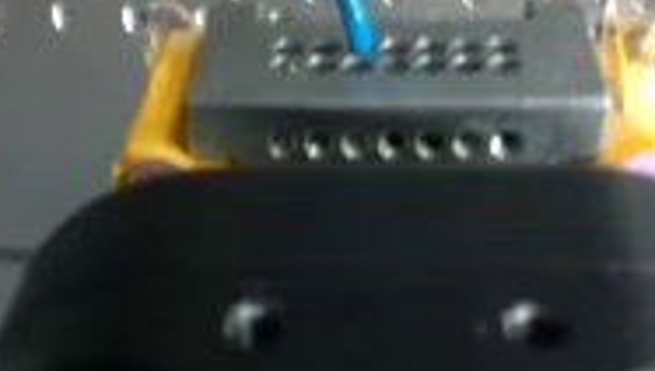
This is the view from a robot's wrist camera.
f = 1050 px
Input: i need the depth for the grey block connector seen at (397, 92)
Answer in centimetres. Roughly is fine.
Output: Depth: 12cm.
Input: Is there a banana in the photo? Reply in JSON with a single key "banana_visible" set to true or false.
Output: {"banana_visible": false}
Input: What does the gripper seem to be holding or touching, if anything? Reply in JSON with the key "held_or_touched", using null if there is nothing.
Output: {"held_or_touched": "a grey block with rows of round holes"}
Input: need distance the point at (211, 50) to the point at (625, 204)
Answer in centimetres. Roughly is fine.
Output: My estimate is 6cm.
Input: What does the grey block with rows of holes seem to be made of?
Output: The grey block seems to be made of hard plastic or metal.
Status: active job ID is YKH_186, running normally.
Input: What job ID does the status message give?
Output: The status message gives the job ID YKH_186.
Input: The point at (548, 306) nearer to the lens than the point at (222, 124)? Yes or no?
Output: yes
